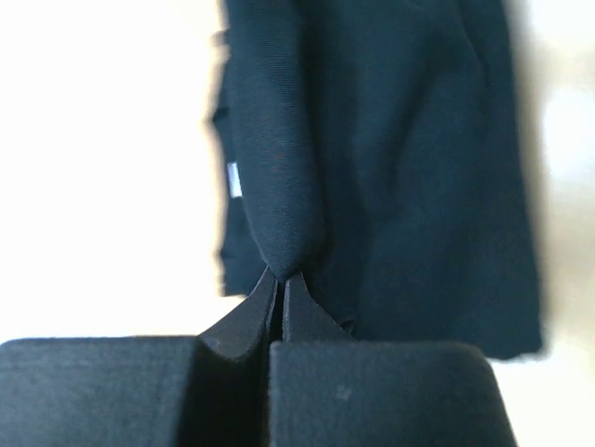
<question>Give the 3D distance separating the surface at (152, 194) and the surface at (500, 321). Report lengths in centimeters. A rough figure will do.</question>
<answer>Around 40 centimeters, point to point.</answer>
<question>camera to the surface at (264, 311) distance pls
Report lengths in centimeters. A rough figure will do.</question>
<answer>10 centimeters or so.</answer>
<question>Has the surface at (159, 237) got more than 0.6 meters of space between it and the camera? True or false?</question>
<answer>False.</answer>
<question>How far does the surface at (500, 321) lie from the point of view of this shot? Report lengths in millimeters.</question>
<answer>I'd estimate 207 millimeters.</answer>
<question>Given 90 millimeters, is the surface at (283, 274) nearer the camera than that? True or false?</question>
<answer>False.</answer>
